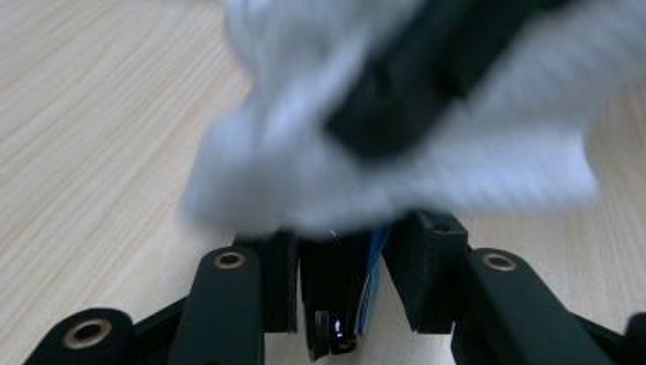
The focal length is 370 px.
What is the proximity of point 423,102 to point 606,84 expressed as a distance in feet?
0.130

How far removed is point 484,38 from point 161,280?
131mm

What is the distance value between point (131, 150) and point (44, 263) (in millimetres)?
62

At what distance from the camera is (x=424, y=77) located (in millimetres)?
65

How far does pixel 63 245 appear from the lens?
146 mm

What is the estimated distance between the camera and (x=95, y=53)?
0.746 ft

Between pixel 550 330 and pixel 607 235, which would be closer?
pixel 550 330

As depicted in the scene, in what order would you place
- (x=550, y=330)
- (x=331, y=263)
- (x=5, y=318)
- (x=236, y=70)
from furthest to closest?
(x=236, y=70) > (x=5, y=318) > (x=331, y=263) > (x=550, y=330)

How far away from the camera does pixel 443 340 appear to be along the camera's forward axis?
4.97 inches

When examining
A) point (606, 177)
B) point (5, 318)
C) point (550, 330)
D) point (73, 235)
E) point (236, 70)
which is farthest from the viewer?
point (236, 70)

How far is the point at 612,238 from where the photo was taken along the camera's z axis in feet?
0.495

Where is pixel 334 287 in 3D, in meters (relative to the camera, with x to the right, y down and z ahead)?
(0.003, 0.023, 0.081)

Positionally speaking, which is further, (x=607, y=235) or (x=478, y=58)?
(x=607, y=235)

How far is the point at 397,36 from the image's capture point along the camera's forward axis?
2.47 inches

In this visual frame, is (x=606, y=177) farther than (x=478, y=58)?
Yes

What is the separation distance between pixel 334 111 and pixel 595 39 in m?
0.051

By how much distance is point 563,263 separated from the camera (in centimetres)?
14.4

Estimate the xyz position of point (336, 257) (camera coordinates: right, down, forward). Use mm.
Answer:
(3, 16, 79)

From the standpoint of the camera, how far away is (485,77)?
0.069 meters

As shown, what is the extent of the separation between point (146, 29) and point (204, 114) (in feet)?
0.336

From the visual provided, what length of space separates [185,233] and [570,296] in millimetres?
148

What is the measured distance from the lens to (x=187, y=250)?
145 mm

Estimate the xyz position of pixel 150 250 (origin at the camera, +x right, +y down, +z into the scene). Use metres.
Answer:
(-0.069, 0.027, 0.145)
